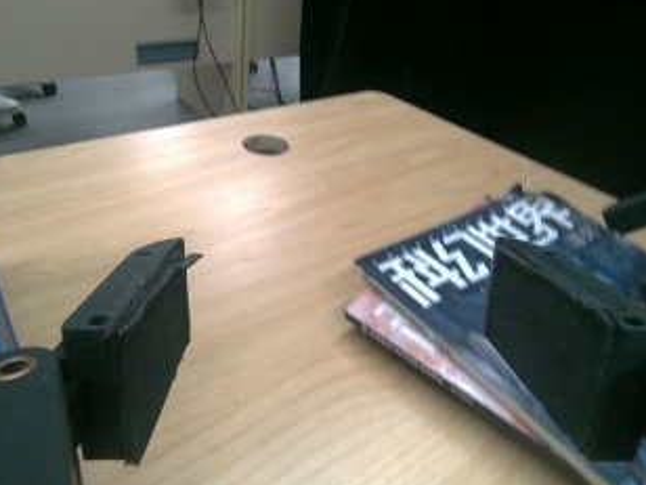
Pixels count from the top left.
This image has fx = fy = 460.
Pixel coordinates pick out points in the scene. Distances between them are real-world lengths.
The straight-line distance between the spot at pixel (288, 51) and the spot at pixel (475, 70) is 68.6 centimetres.
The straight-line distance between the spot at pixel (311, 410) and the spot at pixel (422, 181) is 28.2 centimetres.
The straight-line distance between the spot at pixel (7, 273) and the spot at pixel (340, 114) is 41.1 centimetres.
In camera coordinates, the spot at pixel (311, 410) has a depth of 23.2 centimetres.
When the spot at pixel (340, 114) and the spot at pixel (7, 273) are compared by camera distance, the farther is the spot at pixel (340, 114).
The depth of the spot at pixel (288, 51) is 168.4 centimetres.
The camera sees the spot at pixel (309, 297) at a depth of 29.9 centimetres.
